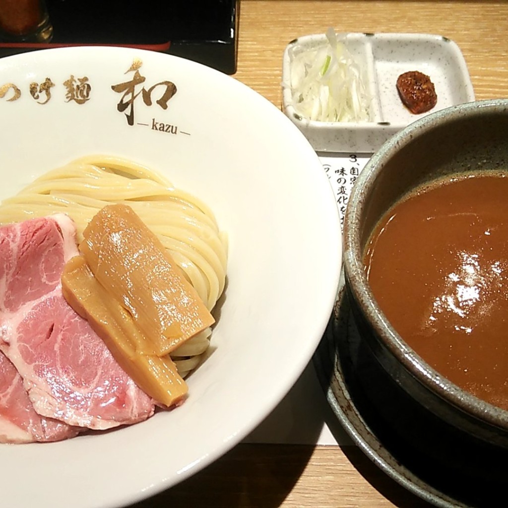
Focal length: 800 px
Query: Am I right that the shredded white onion is closer to the camera than the brown bamboo shoot strip at pixel (121,334), or not? (Y/N)
Result: N.
Query: Estimate depth: the white divided ceramic dish at pixel (383,86). In cm, please. Reply in plain English.
Result: Looks like 55.7 cm.
Query: Work out how far the point at (40,186) is from the camera's viewpoint. In cm, please. Reply in plain English.
Result: The point at (40,186) sits about 43.8 cm away.
Query: Is the distance from the camera to the point at (89,429) smaller than the distance from the camera to the point at (106,133)? (Y/N)
Result: Y.
Query: Distance of the point at (215,165) from the lens in cm? Reply in plain English.
Result: Approximately 42.9 cm.
Query: Straight-line distance, the white divided ceramic dish at pixel (383,86) to the shredded white onion at pixel (329,83) in cm? Reply in plain English.
Result: Somewhere around 5.1 cm.
